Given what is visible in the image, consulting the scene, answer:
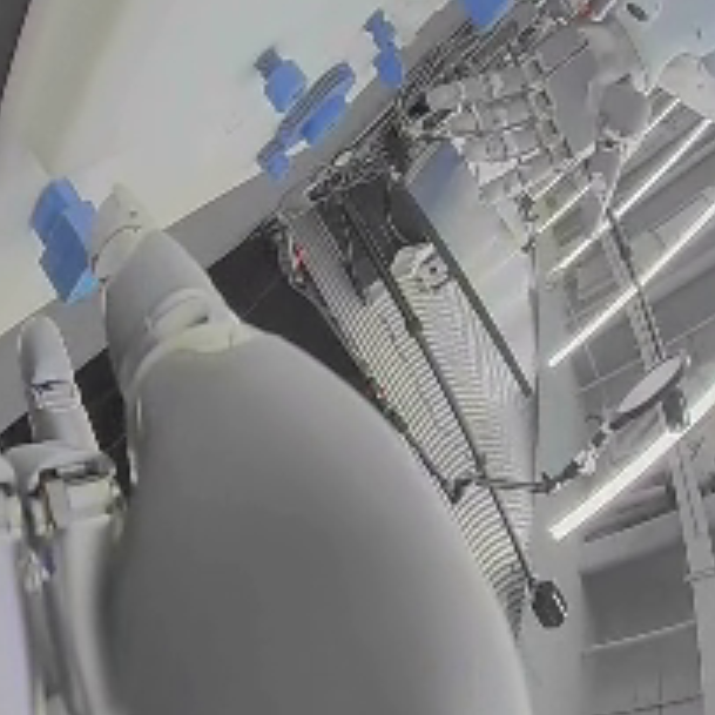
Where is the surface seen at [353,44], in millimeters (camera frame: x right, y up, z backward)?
(7, 155, -279)

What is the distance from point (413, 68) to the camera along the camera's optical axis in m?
0.649

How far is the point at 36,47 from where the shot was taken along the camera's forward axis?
72mm

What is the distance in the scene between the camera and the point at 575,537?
3296 mm

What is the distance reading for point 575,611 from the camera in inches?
114.30

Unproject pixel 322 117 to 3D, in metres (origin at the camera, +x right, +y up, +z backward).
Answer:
(-0.017, 0.122, -0.293)

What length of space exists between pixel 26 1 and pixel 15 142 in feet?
0.095

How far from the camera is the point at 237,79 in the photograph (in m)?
0.139

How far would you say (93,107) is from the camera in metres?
0.083

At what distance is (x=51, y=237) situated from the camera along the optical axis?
4.56 inches

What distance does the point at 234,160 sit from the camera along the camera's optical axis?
0.278 meters

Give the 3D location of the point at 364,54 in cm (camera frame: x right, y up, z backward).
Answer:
(1.5, 17.3, -32.5)

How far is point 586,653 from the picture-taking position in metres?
2.892
